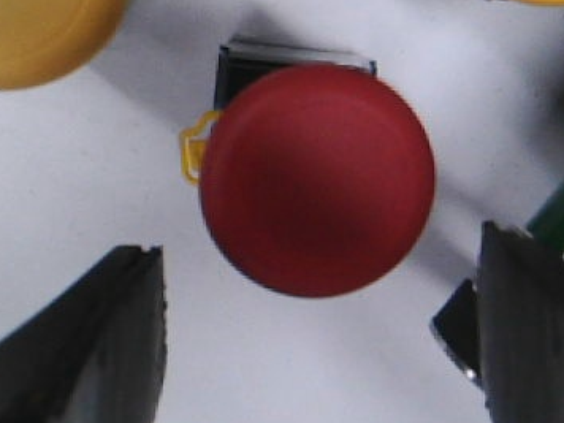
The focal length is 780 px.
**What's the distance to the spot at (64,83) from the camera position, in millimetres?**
193 mm

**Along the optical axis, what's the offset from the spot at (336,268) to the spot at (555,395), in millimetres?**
-36 mm

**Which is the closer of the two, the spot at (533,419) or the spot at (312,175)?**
the spot at (533,419)

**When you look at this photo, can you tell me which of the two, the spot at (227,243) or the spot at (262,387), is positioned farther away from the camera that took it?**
the spot at (262,387)

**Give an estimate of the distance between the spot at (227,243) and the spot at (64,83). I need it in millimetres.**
87 mm

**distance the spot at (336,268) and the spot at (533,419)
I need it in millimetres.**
39 mm

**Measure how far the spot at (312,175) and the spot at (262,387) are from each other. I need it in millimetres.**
110 mm

